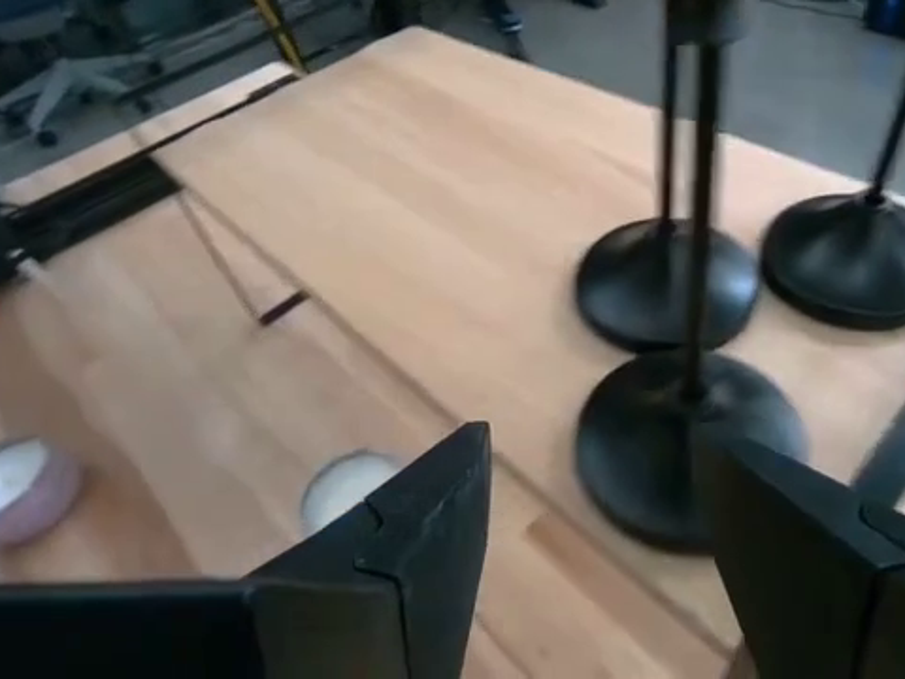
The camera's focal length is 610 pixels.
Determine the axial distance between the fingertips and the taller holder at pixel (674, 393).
approx. 7.1cm
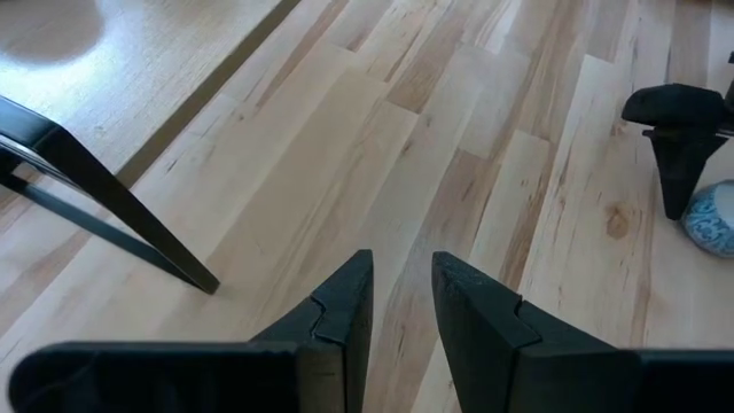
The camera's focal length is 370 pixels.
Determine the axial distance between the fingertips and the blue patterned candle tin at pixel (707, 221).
approx. 18.2cm
